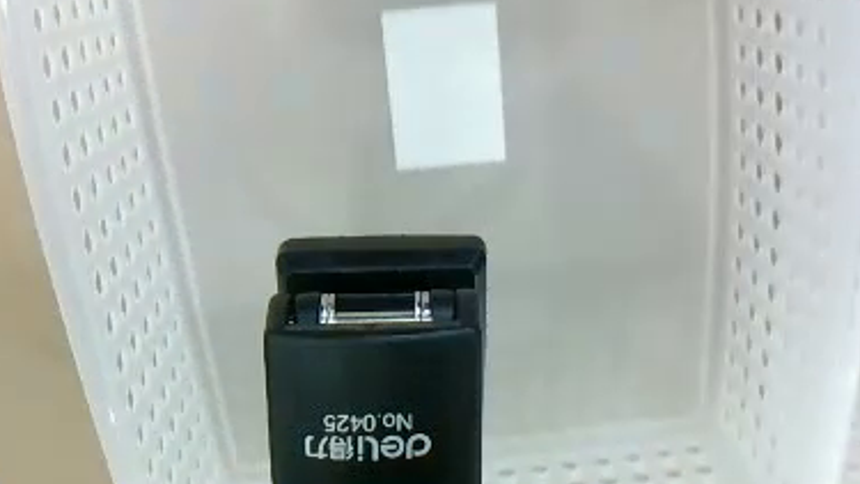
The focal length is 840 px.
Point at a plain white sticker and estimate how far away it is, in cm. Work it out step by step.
Location: (441, 49)
Edge pixels: (388, 91), (500, 81)
Span in the image = √((500 - 388)² + (91 - 81)²) = 112 px
Physical span ≈ 3.5 cm
Depth = focal length · physical span / span in the image = 840 · 3.5 / 112 = 26.2 cm
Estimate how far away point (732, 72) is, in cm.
24.2
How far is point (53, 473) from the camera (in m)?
0.318
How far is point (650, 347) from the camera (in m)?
0.292
